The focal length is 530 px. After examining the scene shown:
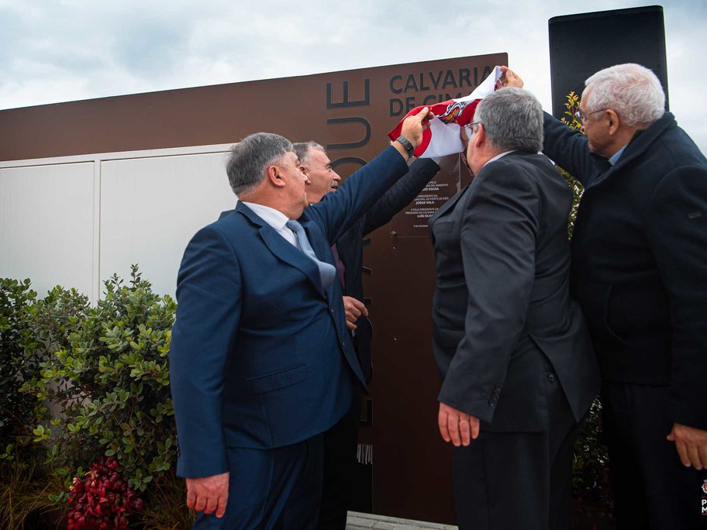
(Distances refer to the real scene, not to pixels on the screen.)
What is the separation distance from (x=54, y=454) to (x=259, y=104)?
2783mm

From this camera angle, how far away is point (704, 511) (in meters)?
1.82

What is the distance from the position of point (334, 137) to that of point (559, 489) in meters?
2.74

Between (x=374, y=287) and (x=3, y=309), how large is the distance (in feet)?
8.65

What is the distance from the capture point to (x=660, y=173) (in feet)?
5.95

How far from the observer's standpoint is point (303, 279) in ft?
6.74

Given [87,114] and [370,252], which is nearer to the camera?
[370,252]

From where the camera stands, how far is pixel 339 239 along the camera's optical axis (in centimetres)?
307

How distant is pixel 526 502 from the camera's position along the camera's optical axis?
1.72 m

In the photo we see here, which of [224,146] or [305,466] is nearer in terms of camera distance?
[305,466]

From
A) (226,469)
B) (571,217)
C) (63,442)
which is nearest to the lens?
(226,469)

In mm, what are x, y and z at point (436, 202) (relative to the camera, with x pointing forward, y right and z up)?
(3573, 559, 422)

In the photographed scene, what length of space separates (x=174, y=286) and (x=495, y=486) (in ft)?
9.57

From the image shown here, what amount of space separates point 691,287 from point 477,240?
0.70 m

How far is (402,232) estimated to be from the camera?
12.0ft

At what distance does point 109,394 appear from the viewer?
292 cm

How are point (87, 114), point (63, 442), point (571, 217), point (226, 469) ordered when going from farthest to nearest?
point (87, 114) > point (63, 442) > point (571, 217) > point (226, 469)

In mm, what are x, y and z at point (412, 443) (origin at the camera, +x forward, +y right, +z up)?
(3595, 399, -1217)

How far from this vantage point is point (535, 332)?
179cm

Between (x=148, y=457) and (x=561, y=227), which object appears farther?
(x=148, y=457)

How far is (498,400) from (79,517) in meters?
2.38

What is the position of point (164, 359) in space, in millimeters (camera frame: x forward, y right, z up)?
(2968, -1060, -534)

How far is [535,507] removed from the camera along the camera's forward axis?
5.69 feet
